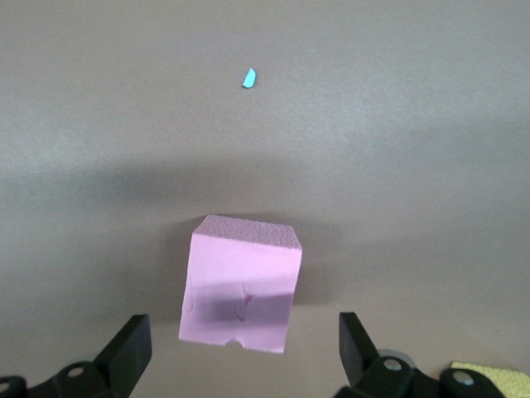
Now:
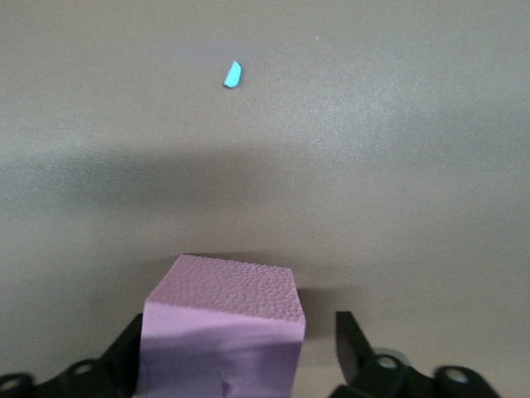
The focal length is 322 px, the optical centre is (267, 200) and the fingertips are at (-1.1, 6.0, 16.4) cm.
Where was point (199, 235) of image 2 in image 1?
[222, 200]
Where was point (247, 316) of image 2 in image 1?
[262, 244]
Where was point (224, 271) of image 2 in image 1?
[243, 224]
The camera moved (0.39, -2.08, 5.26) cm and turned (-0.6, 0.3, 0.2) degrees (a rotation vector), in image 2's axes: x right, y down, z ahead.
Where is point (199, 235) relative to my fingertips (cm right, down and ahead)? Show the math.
Match in image 1: (222, 200)
Lens distortion: small
Without the rotation = (222, 200) rotated by (0.6, -0.3, -0.2) degrees = (220, 197)
Shift in y = 197 - 235 = -38 px
Pixels from centre = 197 - 200 = -3 px
Depth = (focal length · move down - pixels from centre · move ahead) / shift = (322 · (-2.08) - (-3) · 5.26) / (-38) = (-669.76 - (-15.78)) / (-38) = -653.98 / (-38) = 17.2 cm
Right of the camera = (x - centre x) · depth / focal length = (199 - 267) · 17.2 / 322 = -3.6 cm
Down from the camera = (y - centre y) · depth / focal length = (235 - 200) · 17.2 / 322 = 1.9 cm
Offset = (right, down, depth) - fingertips = (-3.6, 1.9, 17.2) - (-1.1, 6.0, 16.4) = (-2.5, -4.1, 0.8) cm
Between the fingers? no
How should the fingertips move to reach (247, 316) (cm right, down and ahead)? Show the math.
Match in image 1: (262, 244)
Lens distortion: small
Without the rotation = (262, 244) rotated by (0.6, -0.3, -0.2) degrees = (260, 241)
Shift in y = 241 - 316 = -75 px
Pixels from centre = 241 - 200 = 41 px
Depth = (focal length · move down - pixels from centre · move ahead) / shift = (322 · (-2.08) - 41 · 5.26) / (-75) = (-669.76 - 215.66) / (-75) = -885.42 / (-75) = 11.8 cm
Right of the camera = (x - centre x) · depth / focal length = (247 - 267) · 11.8 / 322 = -0.7 cm
Down from the camera = (y - centre y) · depth / focal length = (316 - 200) · 11.8 / 322 = 4.3 cm
Offset = (right, down, depth) - fingertips = (-0.7, 4.3, 11.8) - (-1.1, 6.0, 16.4) = (0.4, -1.7, -4.6) cm
Between the fingers? no
